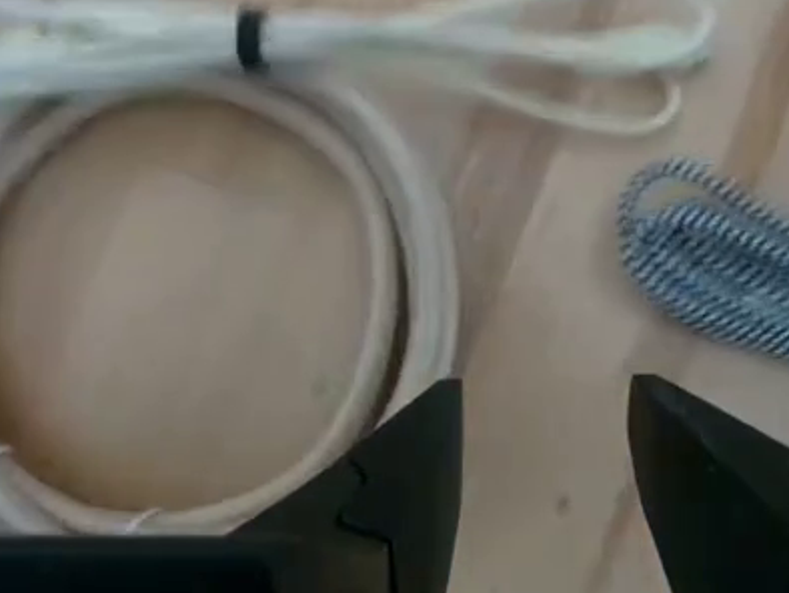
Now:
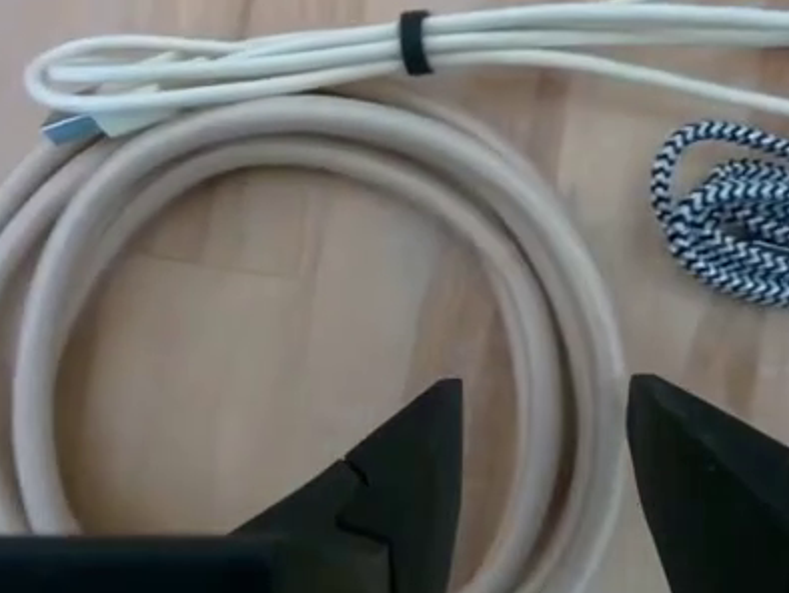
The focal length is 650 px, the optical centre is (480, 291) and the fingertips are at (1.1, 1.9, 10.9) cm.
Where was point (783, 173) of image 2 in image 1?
[726, 215]
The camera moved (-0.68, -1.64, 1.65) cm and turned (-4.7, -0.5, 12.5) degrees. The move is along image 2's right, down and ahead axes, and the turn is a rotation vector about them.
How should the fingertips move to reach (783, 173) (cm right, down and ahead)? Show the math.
Match in image 1: (726, 215)
Lens distortion: small
Corrected for the turn = (726, 215) rotated by (4.7, 0.5, -12.5) degrees = (708, 107)
Parallax in x = 708 - 783 = -75 px
Pixels from centre = 708 - 480 = 228 px
Depth = (focal length * move right - pixels from centre * move ahead) / parallax = (650 * (-0.68) - 228 * 1.65) / (-75) = (-442 - 376.2) / (-75) = -818.2 / (-75) = 10.9 cm
Right of the camera = (x - centre x) * depth / focal length = (783 - 480) * 10.9 / 650 = 5.1 cm
Down from the camera = (y - centre y) * depth / focal length = (173 - 291) * 10.9 / 650 = -2.0 cm
From the fingertips = (right, down, depth) - fingertips = (5.1, -2.0, 10.9) - (1.1, 1.9, 10.9) = (4.0, -3.9, 0.0) cm
Between the fingers? no
